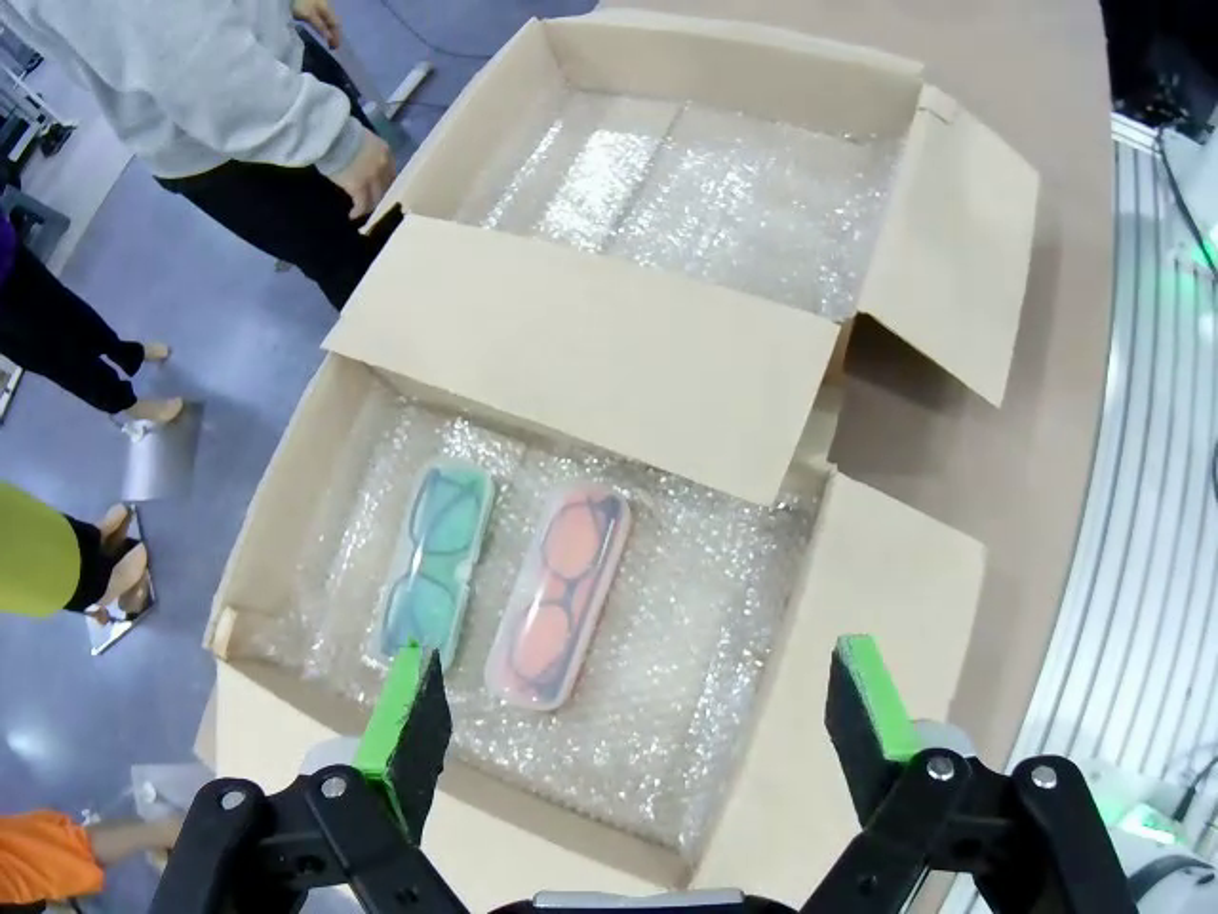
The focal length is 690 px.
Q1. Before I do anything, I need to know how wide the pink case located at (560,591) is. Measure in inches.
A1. Best guess: 2.6 in.

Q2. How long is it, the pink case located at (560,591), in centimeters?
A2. I make the pink case located at (560,591) about 17.1 cm.

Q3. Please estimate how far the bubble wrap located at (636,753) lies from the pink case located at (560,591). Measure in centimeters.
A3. The distance is about 12.7 cm.

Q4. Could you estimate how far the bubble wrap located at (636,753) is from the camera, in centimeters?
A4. About 44.4 cm from the camera.

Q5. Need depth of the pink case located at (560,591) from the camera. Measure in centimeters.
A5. Depth: 49.1 cm.

